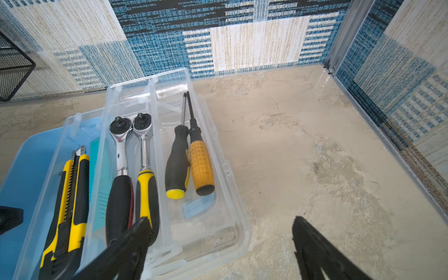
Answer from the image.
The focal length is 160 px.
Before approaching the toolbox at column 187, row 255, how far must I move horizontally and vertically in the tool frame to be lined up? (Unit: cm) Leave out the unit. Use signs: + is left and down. [+4.7, +15.5]
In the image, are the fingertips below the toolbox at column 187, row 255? no
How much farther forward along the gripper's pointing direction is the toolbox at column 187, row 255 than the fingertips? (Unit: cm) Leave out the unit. 7.0
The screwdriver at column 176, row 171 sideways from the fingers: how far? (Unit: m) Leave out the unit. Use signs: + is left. +0.042
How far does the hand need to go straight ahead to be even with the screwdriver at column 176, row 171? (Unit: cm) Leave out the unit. 6.2
